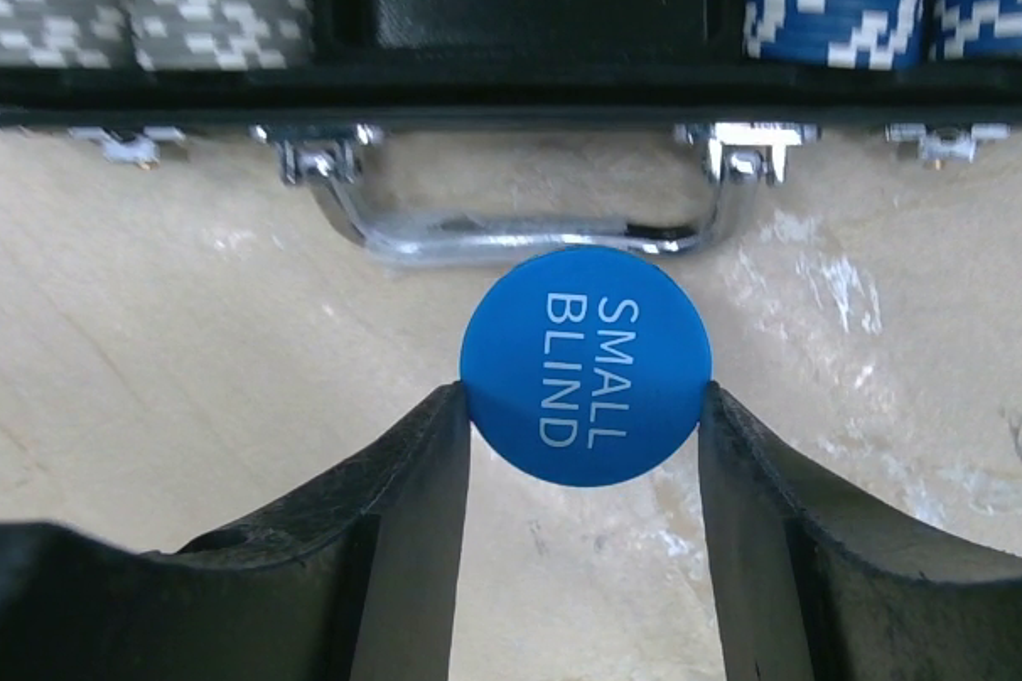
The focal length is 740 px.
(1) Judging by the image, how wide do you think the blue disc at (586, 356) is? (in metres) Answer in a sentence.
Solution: A grasp on the blue disc at (586, 356) requires a jaw opening of about 0.049 m.
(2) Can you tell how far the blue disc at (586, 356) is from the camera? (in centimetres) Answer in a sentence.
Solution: The range from the camera to the blue disc at (586, 356) is 14.2 cm.
